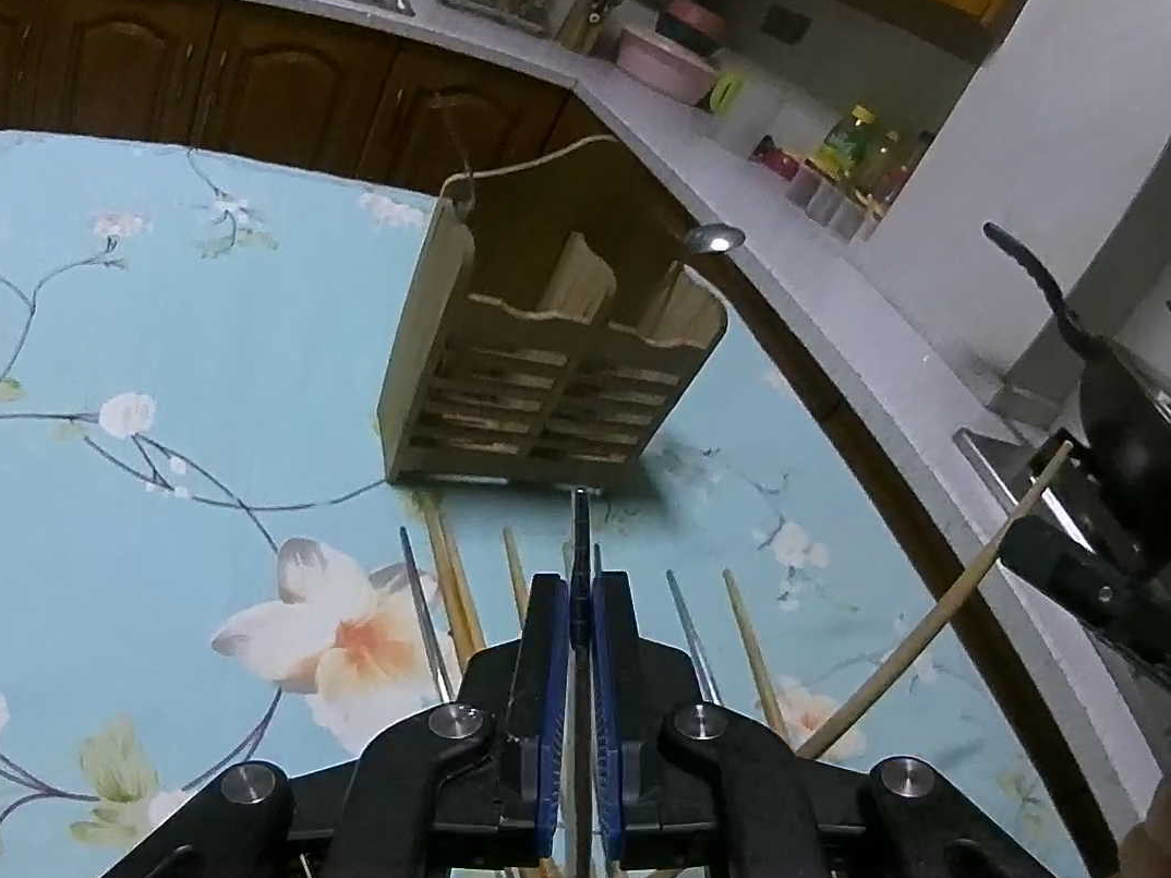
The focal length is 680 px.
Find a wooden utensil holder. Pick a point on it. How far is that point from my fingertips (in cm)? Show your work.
Where the fingertips would meet: at (570, 597), depth ≈ 13.1 cm
Wooden utensil holder: at (552, 328), depth ≈ 30.4 cm
Forward = object depth − fingertip depth = 30.4 − 13.1 = 17.3 cm
Right of the fingertips ≈ -0.8 cm
Down from the fingertips ≈ -7.7 cm
Total distance = √(forward² + right² + down²) = √(17.3² + (-0.8)² + (-7.7)²) = 19.0 cm
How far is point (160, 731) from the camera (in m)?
0.195
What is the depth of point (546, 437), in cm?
35.8
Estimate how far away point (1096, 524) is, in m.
0.588
